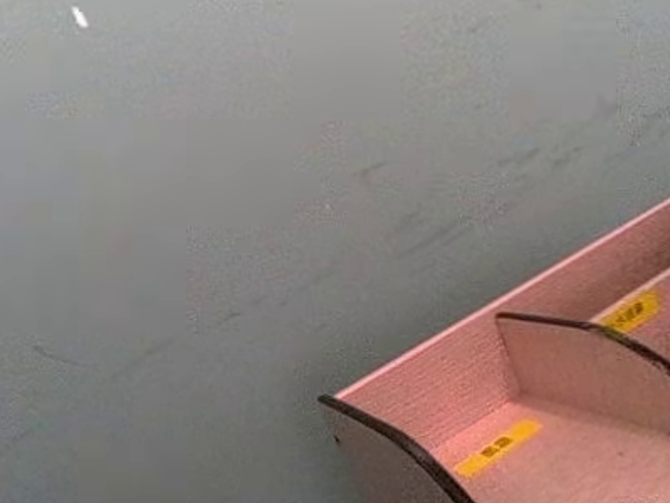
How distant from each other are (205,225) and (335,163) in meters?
0.085

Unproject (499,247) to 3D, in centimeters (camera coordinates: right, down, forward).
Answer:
(10.8, -0.2, 44.5)

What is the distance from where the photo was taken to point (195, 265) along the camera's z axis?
1.211 feet

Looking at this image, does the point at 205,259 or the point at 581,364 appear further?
the point at 205,259

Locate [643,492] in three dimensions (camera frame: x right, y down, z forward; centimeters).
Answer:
(13.0, 10.2, 27.9)

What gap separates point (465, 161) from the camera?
1.404 ft

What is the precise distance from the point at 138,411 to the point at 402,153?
21.8 centimetres

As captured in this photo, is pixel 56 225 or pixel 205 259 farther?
pixel 205 259

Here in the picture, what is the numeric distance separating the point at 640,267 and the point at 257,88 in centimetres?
24.8

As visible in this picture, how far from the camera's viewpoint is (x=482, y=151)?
431 millimetres

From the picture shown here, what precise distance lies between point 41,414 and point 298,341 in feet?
0.495

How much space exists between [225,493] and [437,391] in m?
0.146

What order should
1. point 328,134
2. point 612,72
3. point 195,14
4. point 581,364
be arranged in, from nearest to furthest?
point 581,364
point 195,14
point 328,134
point 612,72

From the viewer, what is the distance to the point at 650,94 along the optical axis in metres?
0.478

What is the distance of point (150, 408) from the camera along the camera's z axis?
0.368 meters

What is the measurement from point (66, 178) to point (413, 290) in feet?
0.712

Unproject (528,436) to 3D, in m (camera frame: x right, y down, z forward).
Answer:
(0.099, 0.095, 0.338)

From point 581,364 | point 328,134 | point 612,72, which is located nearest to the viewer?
point 581,364

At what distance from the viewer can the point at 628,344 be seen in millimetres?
299

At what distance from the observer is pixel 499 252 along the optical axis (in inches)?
17.54

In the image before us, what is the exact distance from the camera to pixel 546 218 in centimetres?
45.6

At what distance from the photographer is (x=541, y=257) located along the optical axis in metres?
0.459

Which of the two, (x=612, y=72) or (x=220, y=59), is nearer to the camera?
(x=220, y=59)
